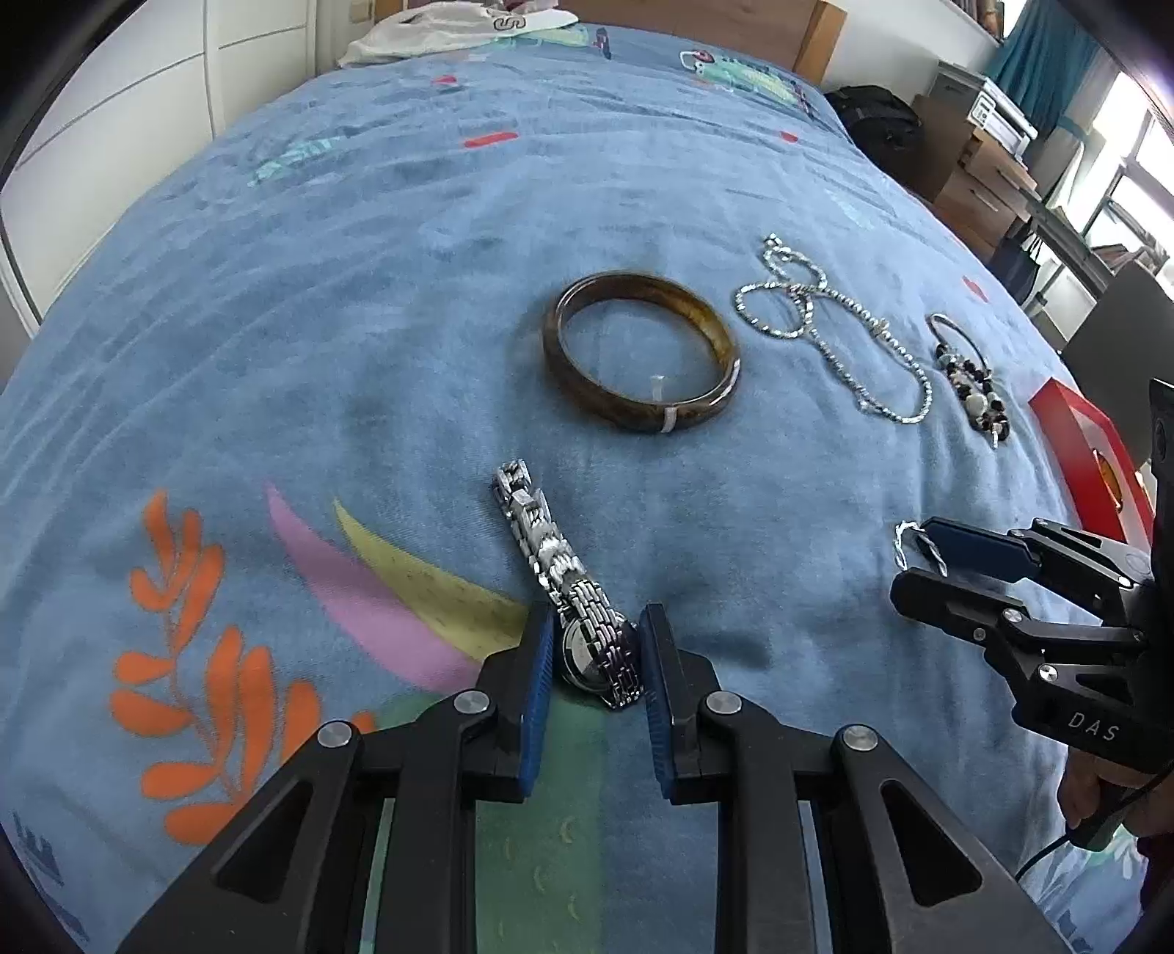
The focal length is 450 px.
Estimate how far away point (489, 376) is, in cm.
14.5
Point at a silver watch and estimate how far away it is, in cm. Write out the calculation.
Pixel: (569, 587)
Opposite edges: (537, 487), (618, 708)
Size in the image = √((618 - 537)² + (708 - 487)²) = 235 px
True size ≈ 6.5 cm
Distance from the camera = focal length × true size / size in the image = 450 × 6.5 / 235 = 12.4 cm
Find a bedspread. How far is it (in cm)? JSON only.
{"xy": [367, 293], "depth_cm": 15.4}
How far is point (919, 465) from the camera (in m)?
0.167
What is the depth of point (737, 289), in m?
0.195
